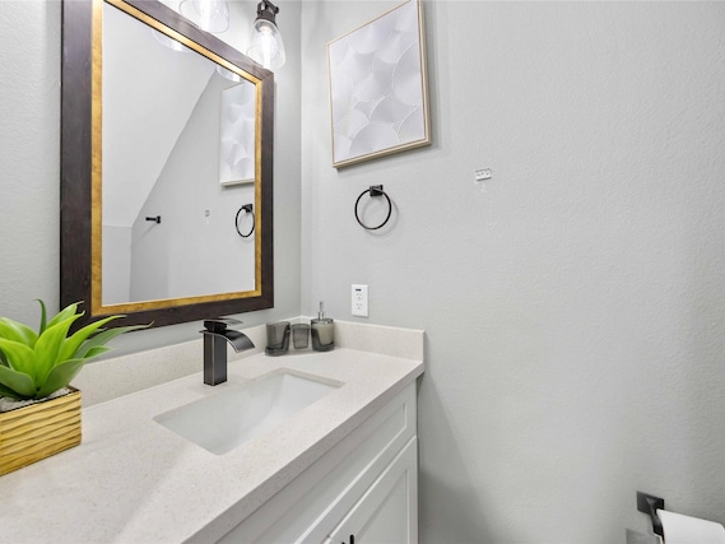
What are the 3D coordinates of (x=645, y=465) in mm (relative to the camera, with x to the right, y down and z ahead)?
(718, 492, 841)

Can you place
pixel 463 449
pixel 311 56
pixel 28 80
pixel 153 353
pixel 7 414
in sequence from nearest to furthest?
pixel 7 414 → pixel 28 80 → pixel 153 353 → pixel 463 449 → pixel 311 56

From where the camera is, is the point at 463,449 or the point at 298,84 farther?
the point at 298,84

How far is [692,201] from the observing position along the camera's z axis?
0.78 metres

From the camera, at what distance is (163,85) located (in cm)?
96

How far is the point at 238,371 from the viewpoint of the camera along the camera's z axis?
106 cm

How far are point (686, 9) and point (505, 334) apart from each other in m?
0.90

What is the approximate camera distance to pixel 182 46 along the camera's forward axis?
100 centimetres

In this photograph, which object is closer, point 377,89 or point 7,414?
point 7,414

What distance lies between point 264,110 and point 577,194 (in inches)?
42.3

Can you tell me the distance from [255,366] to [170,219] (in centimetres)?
53

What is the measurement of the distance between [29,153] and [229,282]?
575 mm

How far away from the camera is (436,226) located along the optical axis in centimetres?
111

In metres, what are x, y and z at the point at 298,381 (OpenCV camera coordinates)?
(-0.20, 0.35, 1.05)

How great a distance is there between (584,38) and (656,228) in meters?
0.54

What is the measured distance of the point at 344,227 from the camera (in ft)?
4.29

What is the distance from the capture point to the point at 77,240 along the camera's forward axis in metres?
0.77

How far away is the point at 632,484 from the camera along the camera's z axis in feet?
2.81

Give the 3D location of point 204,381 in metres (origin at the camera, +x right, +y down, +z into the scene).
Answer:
(-0.45, 0.31, 0.94)

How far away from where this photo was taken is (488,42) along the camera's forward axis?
3.36 feet

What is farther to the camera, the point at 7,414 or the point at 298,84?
the point at 298,84

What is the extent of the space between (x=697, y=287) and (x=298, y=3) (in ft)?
5.60

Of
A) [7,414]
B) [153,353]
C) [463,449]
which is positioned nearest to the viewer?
[7,414]
